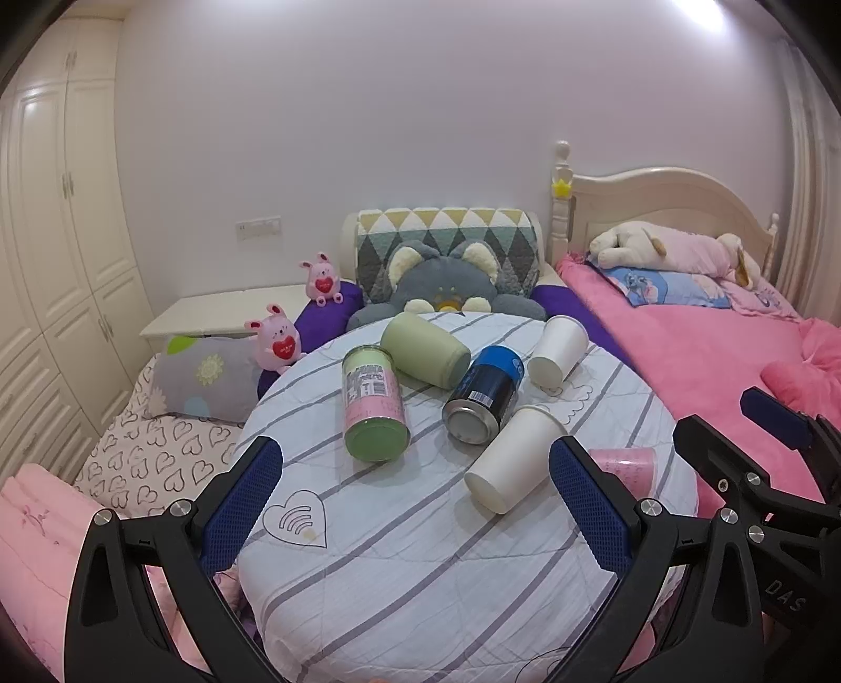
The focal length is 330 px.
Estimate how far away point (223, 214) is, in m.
1.191
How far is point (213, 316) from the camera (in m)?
1.189
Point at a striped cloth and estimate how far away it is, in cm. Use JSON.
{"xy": [421, 568], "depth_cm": 21.3}
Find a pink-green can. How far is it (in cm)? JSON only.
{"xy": [375, 402], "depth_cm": 29.8}
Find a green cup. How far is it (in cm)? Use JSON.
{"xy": [423, 350], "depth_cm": 38.8}
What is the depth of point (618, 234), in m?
1.036
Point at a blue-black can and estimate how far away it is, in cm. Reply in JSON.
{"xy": [486, 392], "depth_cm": 30.9}
